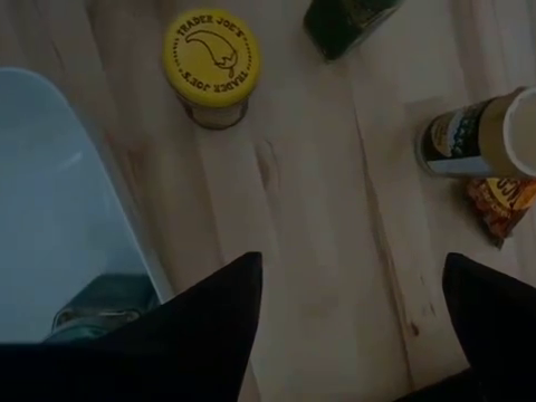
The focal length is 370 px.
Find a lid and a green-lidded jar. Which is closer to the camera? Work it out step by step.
Lid: pixel (212, 57), depth ≈ 17.9 cm
Green-lidded jar: pixel (341, 21), depth ≈ 24.4 cm
Compare the depths: 17.9 < 24.4
Answer: lid
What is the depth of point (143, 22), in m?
0.268
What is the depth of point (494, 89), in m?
0.349
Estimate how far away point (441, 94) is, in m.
0.335
